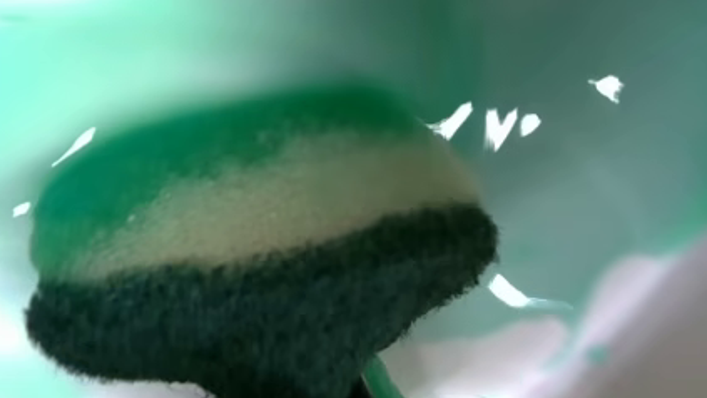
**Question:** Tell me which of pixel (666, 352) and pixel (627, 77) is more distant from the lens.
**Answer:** The more distant is pixel (666, 352).

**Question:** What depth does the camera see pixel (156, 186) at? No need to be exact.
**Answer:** Roughly 7 cm from the viewpoint.

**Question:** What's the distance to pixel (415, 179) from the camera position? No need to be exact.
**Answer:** About 8 cm.

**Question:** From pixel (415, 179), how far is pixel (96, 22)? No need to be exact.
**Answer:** 5 cm

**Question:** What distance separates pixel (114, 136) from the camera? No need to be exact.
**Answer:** Somewhere near 7 cm.

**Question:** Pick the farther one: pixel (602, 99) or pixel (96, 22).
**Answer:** Pixel (602, 99).

